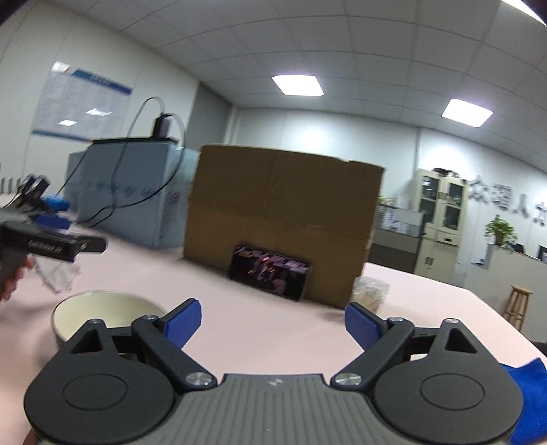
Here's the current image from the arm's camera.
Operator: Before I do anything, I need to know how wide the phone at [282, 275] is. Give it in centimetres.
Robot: 7.8cm.
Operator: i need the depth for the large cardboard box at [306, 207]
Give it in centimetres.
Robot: 50.1cm.
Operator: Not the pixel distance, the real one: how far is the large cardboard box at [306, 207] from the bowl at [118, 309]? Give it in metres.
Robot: 0.382m.
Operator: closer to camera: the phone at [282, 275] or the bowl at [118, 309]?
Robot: The bowl.
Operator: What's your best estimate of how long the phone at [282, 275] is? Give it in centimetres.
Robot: 16.8cm.
